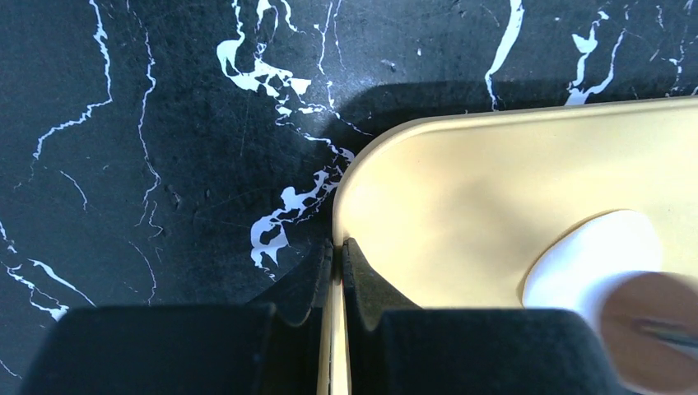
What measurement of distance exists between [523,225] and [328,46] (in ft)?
0.39

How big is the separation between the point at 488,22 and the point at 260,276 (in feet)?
0.45

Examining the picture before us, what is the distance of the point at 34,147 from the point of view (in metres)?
0.11

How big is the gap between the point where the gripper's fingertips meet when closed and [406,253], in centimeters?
3.3

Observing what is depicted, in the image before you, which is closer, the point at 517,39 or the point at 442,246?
the point at 517,39

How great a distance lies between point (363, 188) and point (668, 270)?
0.20 meters

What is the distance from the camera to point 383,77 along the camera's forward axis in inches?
5.04

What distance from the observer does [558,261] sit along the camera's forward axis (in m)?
0.18

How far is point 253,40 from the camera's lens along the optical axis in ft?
0.37

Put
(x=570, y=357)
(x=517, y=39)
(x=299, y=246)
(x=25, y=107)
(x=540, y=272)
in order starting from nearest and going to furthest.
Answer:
(x=570, y=357) → (x=25, y=107) → (x=517, y=39) → (x=299, y=246) → (x=540, y=272)

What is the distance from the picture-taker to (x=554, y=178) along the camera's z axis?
15.5 cm

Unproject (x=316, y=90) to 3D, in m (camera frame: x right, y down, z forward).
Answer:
(-0.009, -0.039, 0.125)

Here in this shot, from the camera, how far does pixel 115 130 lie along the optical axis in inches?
4.54

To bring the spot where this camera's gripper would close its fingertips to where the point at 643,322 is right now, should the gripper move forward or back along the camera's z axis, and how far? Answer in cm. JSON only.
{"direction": "forward", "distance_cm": 2.3}

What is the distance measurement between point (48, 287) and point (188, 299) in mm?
52

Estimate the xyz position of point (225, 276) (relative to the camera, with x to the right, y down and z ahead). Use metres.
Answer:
(-0.052, 0.034, 0.158)

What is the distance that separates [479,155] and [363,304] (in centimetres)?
8.9

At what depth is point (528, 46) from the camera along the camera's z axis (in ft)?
0.44

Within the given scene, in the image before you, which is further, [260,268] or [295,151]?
[260,268]

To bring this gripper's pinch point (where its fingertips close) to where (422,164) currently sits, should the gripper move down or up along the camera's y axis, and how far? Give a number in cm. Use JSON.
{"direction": "up", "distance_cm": 3.2}

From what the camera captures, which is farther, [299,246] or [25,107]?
[299,246]

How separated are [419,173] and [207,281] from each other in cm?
10.2

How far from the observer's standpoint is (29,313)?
0.470ft

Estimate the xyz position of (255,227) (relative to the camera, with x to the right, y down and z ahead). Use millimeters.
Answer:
(-36, 11, 148)

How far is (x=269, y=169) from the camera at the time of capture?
0.14 metres

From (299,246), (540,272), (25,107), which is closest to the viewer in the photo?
(25,107)

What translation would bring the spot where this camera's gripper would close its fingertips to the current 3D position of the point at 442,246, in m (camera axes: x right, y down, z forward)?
(0.048, 0.003, 0.014)
